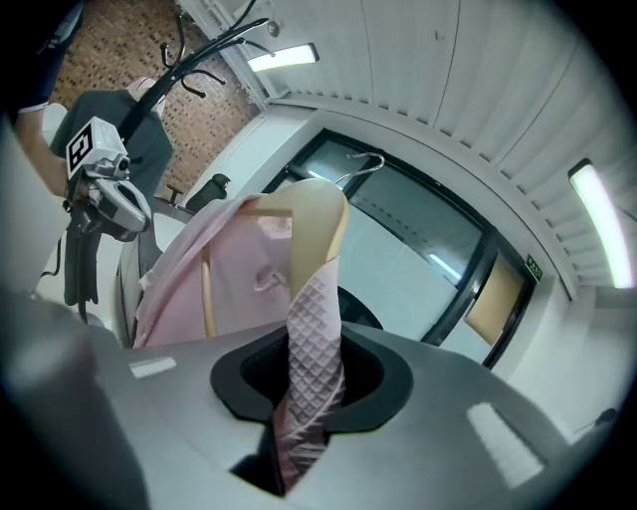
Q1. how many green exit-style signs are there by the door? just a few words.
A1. just one

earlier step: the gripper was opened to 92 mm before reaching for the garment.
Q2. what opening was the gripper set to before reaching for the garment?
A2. it was opened to 92 mm.

Q3. How much distance separates the camera from the metal hook near [363, 164]? No need to be exact.
A3. 1.7 meters

Q4. From this vantage point, how far off is the spot at pixel [422, 267]? No need to be exact.
A4. 1.3 meters

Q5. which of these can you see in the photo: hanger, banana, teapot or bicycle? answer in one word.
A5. hanger

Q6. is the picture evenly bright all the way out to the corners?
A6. no, the corners are dark while the middle is fairly bright.

Q7. In three-dimensional space, how far apart are the spot at pixel [217, 147] and the metal hook near [363, 164]? No need to be exact.
A7. 2.5 meters

